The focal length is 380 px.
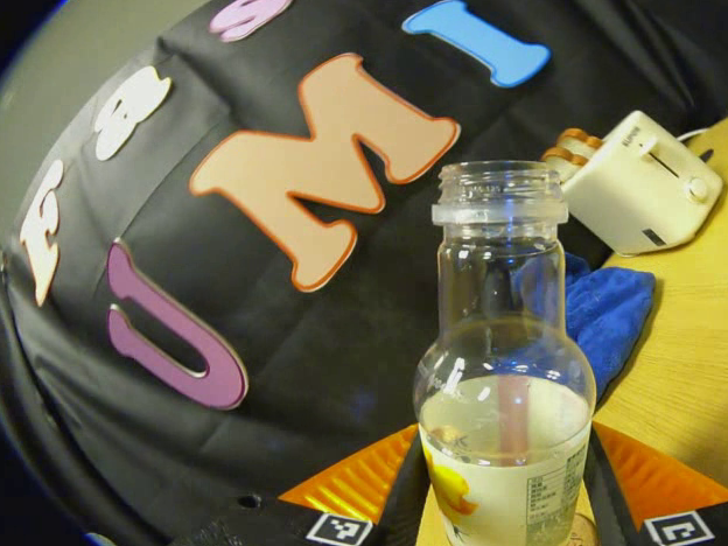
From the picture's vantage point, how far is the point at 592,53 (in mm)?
490

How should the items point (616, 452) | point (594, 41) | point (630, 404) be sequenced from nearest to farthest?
point (616, 452), point (630, 404), point (594, 41)

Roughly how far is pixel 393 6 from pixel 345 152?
15.38 inches

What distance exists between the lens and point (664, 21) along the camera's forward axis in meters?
0.39

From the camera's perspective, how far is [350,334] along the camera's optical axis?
528 millimetres

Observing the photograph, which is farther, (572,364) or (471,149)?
(471,149)

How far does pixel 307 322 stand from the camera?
0.54m

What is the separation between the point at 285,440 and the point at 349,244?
1.194ft

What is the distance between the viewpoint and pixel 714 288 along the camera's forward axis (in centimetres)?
21.5

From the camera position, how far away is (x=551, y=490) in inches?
3.30

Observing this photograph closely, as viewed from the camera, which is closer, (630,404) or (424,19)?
(630,404)

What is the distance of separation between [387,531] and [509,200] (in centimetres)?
10.2

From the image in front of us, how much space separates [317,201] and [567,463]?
508mm

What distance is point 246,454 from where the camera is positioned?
0.56 metres

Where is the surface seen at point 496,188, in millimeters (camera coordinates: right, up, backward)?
(32, 25, -88)

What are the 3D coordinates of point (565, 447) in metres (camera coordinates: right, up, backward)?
(0.052, -0.058, -0.084)

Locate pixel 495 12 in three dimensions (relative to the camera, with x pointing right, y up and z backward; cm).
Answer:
(19.1, 58.7, -53.6)

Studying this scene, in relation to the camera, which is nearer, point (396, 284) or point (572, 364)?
point (572, 364)

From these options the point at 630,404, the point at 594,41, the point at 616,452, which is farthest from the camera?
the point at 594,41

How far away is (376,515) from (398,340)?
0.44 m

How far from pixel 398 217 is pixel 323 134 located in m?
0.20

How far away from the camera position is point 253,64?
0.60 m

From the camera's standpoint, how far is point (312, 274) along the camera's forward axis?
535 mm
